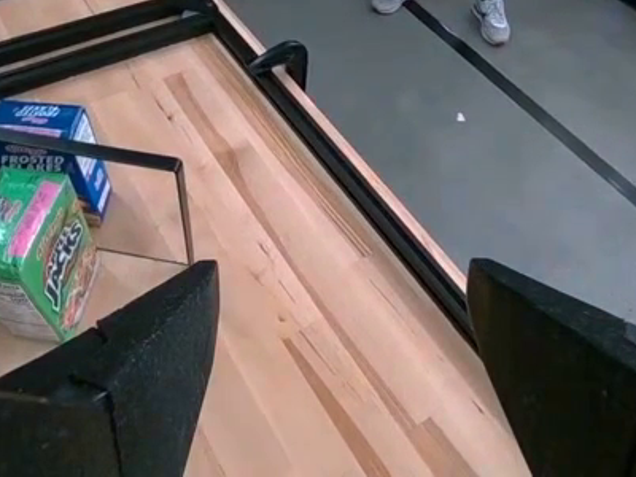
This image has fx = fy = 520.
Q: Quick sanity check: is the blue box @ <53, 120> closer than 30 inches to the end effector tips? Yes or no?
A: yes
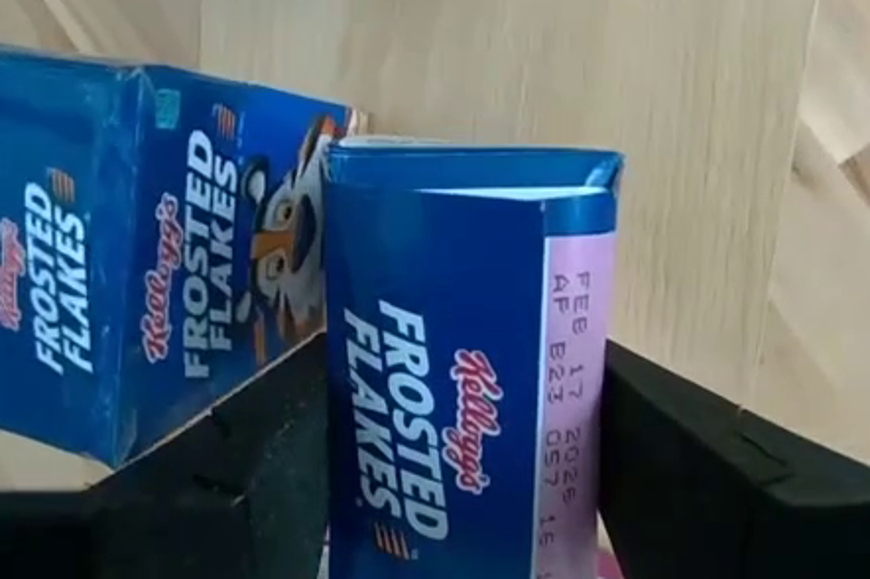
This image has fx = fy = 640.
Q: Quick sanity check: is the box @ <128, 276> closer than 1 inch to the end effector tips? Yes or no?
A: no
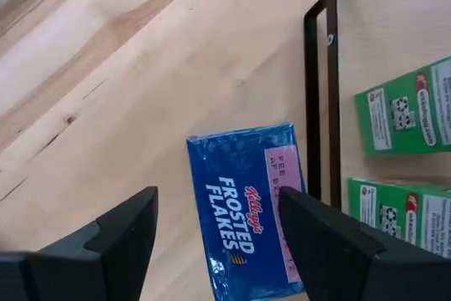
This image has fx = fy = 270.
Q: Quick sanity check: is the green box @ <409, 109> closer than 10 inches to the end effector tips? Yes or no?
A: yes
